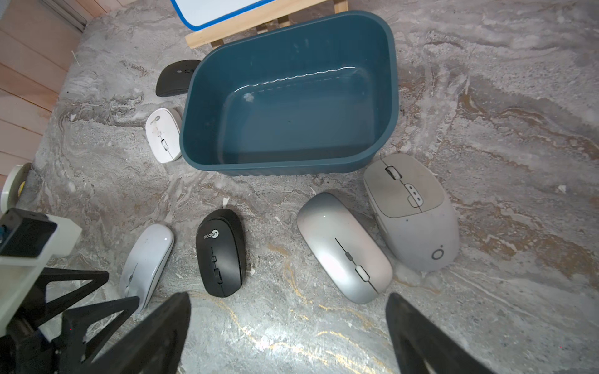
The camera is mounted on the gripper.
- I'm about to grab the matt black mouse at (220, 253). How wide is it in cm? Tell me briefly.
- Close to 5.9 centimeters.
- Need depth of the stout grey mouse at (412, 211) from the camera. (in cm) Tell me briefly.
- Its depth is about 18.8 centimeters.
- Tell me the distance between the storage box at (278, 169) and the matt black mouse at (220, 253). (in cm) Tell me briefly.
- ~11.7 centimeters
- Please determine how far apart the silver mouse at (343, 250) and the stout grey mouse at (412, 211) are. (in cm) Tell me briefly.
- Somewhere around 7.2 centimeters.
